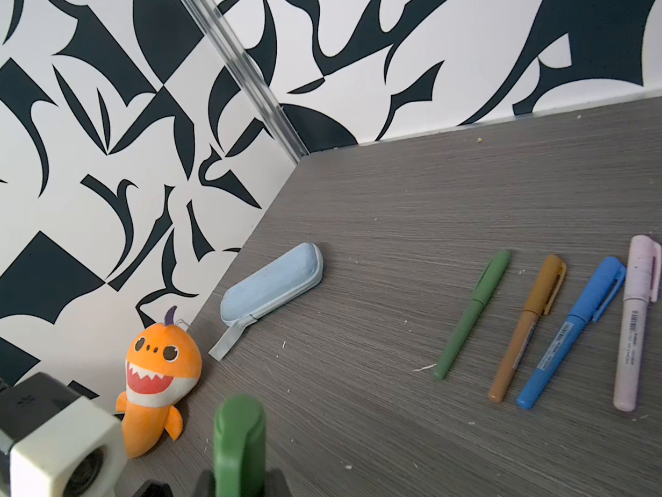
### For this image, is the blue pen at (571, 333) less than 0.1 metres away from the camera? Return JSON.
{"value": false}

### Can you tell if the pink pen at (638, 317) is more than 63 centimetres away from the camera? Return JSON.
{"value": false}

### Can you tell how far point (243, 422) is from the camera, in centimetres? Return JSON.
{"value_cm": 7.7}

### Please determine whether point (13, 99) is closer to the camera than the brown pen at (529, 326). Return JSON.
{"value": false}

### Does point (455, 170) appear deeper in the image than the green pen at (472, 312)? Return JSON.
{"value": true}

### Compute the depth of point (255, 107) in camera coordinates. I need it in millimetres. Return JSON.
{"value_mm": 779}

